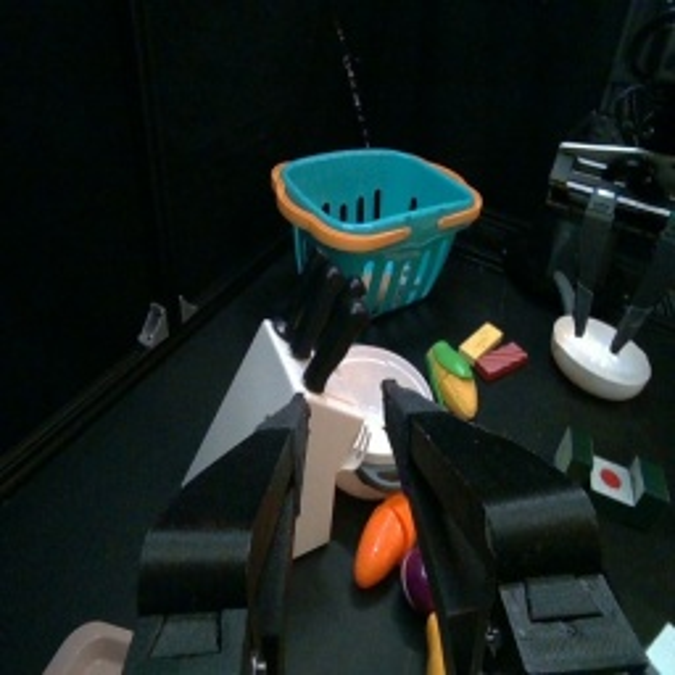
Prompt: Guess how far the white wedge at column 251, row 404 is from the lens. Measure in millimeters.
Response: 312

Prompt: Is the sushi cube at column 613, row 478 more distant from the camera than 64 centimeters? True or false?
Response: false

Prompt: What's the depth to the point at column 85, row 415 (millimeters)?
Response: 432

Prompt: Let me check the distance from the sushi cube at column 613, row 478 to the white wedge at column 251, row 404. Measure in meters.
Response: 0.392

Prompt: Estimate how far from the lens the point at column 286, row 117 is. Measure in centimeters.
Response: 69.1

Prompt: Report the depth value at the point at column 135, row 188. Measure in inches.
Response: 18.1

